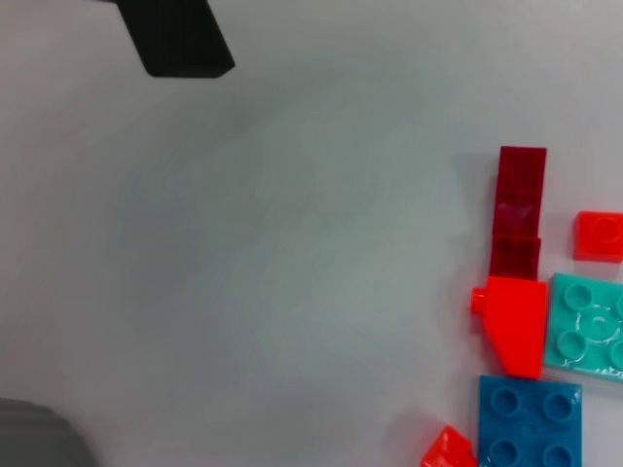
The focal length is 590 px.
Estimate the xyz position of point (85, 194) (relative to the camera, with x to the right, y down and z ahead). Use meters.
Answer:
(-0.096, -0.019, 0.260)

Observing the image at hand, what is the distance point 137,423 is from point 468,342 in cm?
12.6

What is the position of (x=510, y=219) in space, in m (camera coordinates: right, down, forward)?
(0.072, -0.006, 0.208)

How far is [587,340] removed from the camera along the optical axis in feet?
0.634

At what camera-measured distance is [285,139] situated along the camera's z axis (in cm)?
24.5

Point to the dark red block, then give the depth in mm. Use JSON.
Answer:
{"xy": [521, 208], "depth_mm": 208}

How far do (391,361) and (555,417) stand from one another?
0.055m

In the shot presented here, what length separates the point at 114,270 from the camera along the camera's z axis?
0.808 feet

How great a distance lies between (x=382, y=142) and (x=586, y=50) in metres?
0.083

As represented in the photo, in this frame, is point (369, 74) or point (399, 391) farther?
point (369, 74)

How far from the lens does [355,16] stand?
0.832 ft

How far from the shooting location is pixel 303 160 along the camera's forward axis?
0.241 meters

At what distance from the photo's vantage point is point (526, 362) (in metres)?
0.190

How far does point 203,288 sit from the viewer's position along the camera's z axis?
0.235 meters

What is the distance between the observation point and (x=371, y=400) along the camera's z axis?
20.9cm

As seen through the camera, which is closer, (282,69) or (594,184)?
(594,184)

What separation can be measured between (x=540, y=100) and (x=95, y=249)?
187 millimetres

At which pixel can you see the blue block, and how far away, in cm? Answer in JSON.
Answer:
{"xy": [528, 428], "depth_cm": 18.8}
